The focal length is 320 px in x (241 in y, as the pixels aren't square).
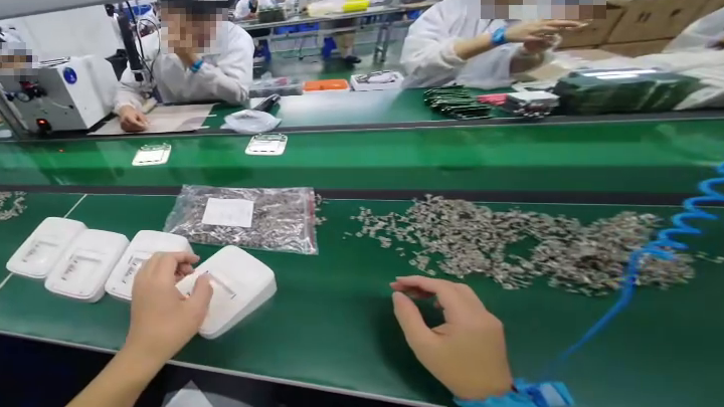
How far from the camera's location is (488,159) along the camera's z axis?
1731 millimetres

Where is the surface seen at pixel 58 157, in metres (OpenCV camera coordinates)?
(-1.019, -0.202, 0.810)

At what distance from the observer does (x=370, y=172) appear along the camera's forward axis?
1.55 m

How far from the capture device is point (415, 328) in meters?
0.38

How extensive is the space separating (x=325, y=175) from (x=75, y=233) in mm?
1138

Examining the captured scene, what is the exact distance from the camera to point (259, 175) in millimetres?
1296

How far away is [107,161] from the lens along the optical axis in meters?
0.87

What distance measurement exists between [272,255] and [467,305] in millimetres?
234

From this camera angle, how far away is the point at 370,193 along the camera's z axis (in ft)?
5.46

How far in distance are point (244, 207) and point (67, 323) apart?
341 mm

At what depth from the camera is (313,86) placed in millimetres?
2962

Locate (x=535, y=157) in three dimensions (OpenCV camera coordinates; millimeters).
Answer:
(652, -271, 1792)

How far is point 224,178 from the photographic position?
4.198 ft

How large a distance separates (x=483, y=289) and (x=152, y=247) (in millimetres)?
433

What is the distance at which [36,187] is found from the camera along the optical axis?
995 mm

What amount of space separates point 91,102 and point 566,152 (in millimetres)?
1910

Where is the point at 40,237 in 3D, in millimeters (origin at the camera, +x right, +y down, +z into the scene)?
(-494, 92, 372)
